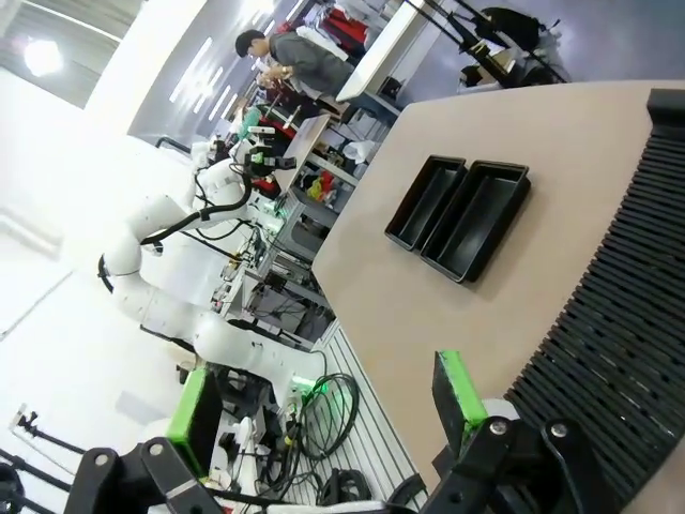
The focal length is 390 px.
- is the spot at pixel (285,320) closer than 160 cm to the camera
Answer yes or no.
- No.
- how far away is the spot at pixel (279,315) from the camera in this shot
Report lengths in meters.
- 3.498 m.
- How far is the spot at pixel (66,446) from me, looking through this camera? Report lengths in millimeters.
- 563 mm.
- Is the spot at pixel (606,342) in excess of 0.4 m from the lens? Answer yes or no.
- No.
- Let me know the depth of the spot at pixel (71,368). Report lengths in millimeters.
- 2672 mm.
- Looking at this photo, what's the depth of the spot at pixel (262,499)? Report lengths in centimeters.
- 70.6 cm.
